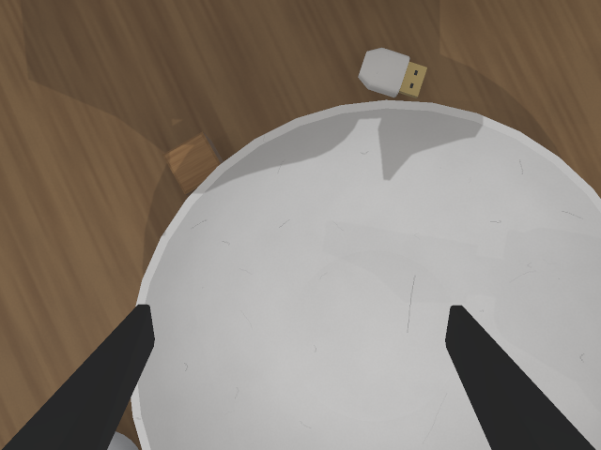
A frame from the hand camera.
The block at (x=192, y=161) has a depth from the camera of 187 millimeters.
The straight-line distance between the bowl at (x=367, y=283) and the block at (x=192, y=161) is 94 millimeters.
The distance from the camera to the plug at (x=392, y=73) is 198 millimeters.
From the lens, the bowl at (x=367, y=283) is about 201 millimeters away.
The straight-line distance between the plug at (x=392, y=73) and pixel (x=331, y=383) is 142 millimeters.
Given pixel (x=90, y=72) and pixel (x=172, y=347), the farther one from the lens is pixel (x=90, y=72).
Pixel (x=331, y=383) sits 201 millimeters from the camera.
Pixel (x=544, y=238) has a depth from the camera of 179 millimeters.
